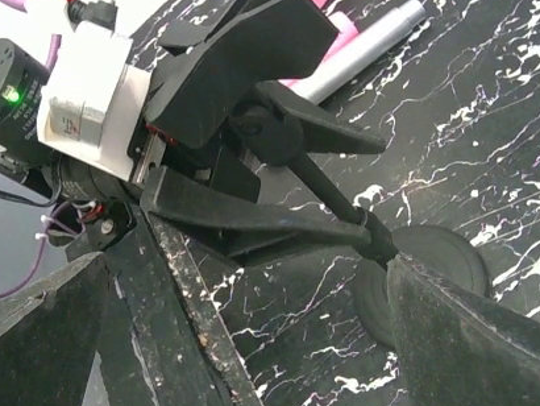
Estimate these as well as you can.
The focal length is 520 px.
depth reading for pixel [233, 88] - 198 millimetres.
pixel [318, 54] depth (from camera) - 187 millimetres.
pixel [187, 291] camera depth - 558 millimetres.
distance from camera to pixel [158, 404] - 507 millimetres.
estimated depth of pixel [264, 42] - 180 millimetres.
